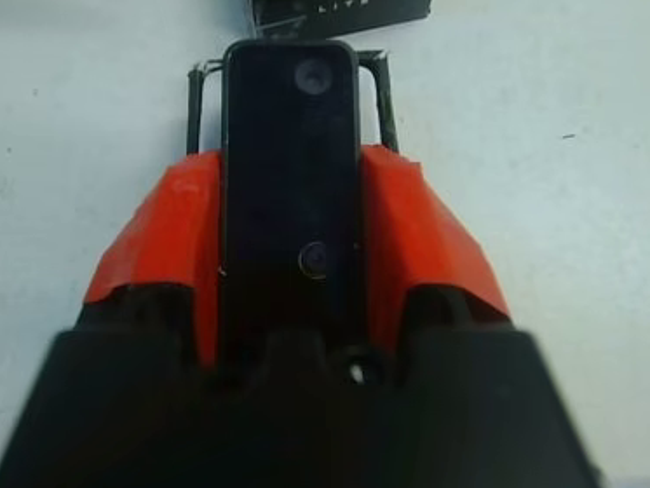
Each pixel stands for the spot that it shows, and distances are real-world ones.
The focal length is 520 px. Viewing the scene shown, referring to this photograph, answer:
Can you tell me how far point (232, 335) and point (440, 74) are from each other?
94mm

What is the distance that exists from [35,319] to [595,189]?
145 millimetres

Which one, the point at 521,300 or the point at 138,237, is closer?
the point at 138,237

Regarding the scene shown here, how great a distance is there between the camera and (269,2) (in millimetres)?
134

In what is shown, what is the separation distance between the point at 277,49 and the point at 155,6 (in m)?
0.066

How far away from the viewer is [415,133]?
0.142 meters

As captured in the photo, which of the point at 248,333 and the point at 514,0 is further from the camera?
the point at 514,0

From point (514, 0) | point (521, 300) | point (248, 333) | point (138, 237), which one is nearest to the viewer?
point (138, 237)

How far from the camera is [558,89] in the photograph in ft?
0.482

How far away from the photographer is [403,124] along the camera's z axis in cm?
14.3

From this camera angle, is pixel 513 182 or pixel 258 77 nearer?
pixel 258 77

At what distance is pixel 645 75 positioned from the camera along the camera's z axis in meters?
0.149

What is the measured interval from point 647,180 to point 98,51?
0.515 feet

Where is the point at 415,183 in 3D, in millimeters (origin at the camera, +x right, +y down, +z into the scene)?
(17, -12, 100)

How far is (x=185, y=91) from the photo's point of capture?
0.479 feet

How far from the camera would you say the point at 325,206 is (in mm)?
110

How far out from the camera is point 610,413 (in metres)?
0.122

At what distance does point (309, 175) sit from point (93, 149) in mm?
69

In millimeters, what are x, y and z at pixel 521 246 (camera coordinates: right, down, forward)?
(48, 0, 133)

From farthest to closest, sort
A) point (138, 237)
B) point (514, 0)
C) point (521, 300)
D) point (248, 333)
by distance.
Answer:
point (514, 0), point (521, 300), point (248, 333), point (138, 237)

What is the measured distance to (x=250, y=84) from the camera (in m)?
0.113

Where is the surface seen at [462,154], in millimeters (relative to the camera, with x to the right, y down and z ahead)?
(36, -24, 140)

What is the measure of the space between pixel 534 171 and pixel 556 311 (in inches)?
1.43
